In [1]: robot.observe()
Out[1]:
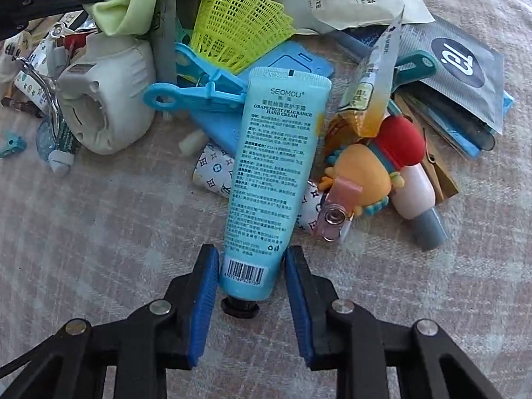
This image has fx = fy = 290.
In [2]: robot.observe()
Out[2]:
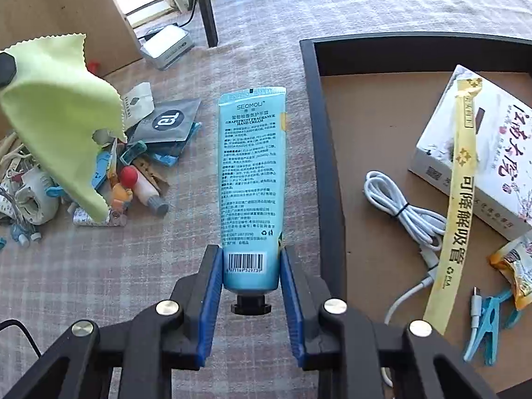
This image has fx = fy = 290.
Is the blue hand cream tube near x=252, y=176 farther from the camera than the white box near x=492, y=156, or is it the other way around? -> white box
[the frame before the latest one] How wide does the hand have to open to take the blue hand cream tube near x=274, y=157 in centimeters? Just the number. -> 2.9
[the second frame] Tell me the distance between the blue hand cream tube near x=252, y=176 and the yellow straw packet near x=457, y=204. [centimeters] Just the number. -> 14.6
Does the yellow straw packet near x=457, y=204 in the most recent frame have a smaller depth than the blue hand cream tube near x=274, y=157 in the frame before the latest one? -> No.
